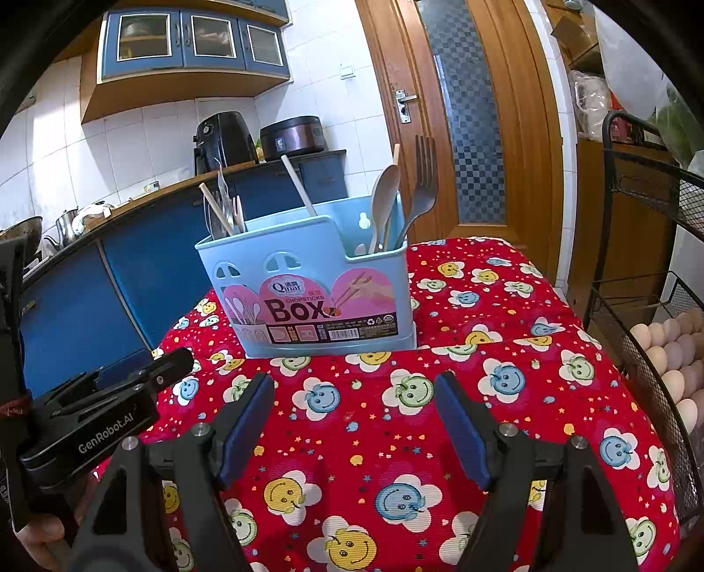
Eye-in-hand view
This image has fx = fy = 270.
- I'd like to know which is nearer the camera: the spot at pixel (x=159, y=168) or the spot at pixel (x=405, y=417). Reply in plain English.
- Should be the spot at pixel (x=405, y=417).
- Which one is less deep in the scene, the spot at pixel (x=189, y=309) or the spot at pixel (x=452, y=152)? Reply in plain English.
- It's the spot at pixel (x=189, y=309).
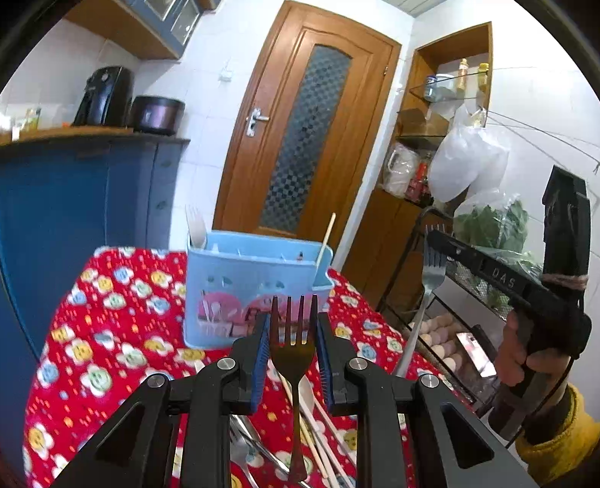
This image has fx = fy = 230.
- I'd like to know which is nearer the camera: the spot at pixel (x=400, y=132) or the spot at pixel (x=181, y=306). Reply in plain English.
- Should be the spot at pixel (x=181, y=306).
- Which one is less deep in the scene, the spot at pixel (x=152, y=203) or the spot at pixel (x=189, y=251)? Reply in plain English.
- It's the spot at pixel (x=189, y=251).
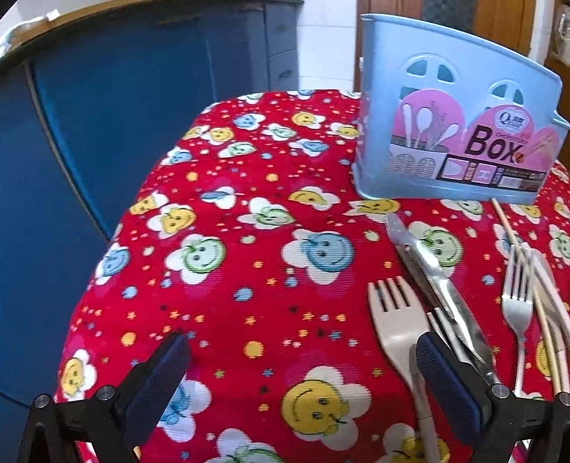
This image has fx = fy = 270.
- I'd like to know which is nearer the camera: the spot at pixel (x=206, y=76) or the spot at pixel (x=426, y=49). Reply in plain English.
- Should be the spot at pixel (x=426, y=49).
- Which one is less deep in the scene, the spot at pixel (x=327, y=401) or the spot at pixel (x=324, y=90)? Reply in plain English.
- It's the spot at pixel (x=327, y=401).
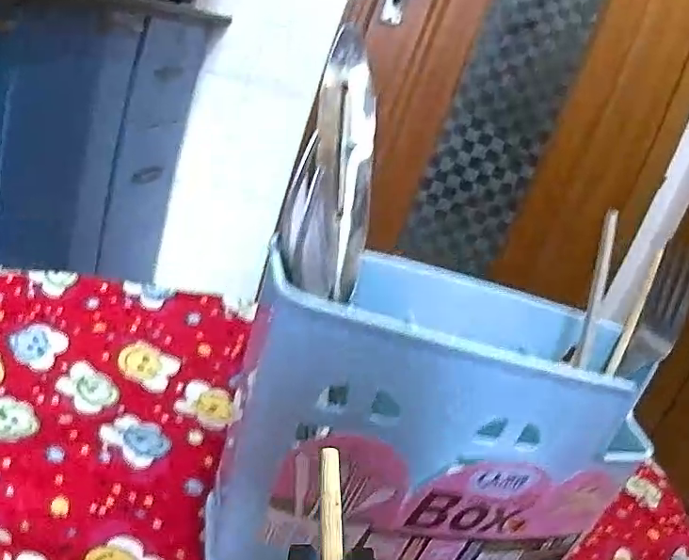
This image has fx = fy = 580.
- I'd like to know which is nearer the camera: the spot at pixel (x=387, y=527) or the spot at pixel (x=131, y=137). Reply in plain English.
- Should be the spot at pixel (x=387, y=527).
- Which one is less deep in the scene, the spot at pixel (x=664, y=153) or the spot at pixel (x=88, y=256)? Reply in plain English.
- It's the spot at pixel (x=88, y=256).
